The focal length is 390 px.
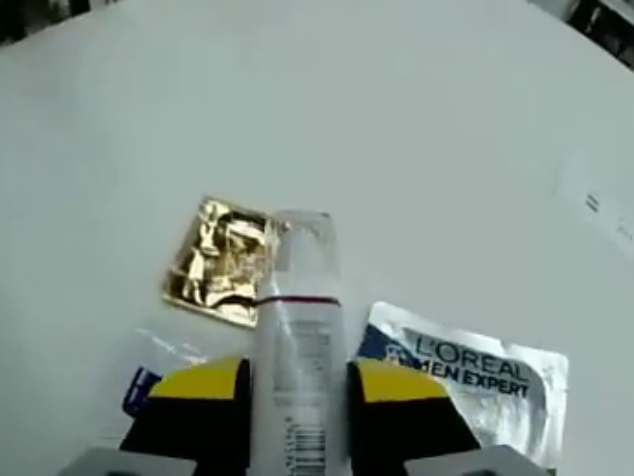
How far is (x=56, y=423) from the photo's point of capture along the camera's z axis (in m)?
0.126

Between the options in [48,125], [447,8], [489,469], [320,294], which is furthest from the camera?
[447,8]

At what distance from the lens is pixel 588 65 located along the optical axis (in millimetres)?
473

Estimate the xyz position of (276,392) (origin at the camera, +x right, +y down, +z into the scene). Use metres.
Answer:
(-0.010, 0.042, 0.098)

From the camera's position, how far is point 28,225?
0.568 ft

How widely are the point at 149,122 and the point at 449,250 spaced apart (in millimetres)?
204

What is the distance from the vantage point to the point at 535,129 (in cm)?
30.9

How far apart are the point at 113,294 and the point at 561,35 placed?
2.459ft

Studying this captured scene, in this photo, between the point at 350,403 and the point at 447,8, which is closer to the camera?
the point at 350,403

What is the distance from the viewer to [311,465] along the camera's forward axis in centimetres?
8.6

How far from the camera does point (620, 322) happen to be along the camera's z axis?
0.203 m

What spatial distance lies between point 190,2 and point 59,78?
17.4 cm

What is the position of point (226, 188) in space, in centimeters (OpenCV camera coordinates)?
(-5.0, -2.7, 21.3)

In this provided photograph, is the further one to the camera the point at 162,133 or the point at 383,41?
the point at 383,41

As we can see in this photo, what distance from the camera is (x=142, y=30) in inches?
11.71

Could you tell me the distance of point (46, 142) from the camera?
207mm

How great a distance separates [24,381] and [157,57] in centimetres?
25.8

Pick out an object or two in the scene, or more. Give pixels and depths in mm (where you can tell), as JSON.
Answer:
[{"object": "blue label", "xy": [142, 388]}, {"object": "gold foil sachet", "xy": [219, 265], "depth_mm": 182}, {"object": "slim white bottle", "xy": [298, 421], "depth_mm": 93}]
